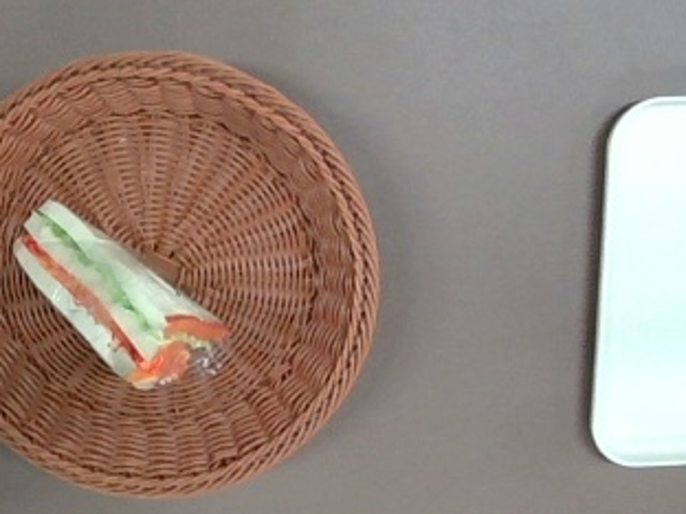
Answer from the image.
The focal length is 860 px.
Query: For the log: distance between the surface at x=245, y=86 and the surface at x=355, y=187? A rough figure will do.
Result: They're about 9 cm apart.
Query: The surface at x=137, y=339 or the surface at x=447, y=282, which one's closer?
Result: The surface at x=137, y=339 is closer.
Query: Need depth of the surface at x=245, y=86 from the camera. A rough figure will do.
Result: The camera is 52 cm from the surface at x=245, y=86.
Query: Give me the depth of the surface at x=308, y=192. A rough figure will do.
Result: Depth: 56 cm.
